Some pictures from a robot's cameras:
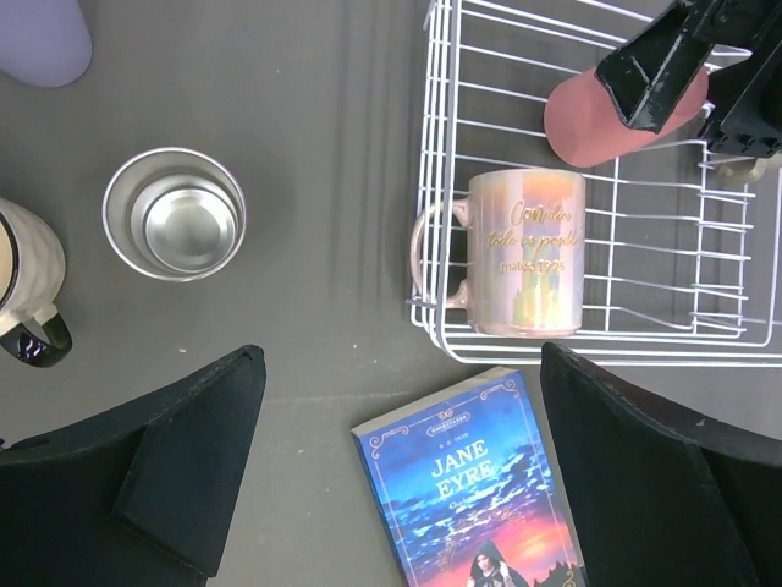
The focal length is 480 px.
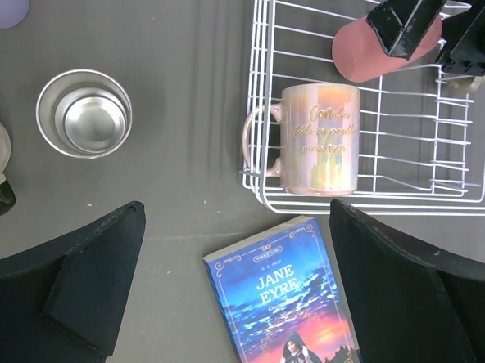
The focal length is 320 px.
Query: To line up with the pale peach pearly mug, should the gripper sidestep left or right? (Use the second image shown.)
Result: right
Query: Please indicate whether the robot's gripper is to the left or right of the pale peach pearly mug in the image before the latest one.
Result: left
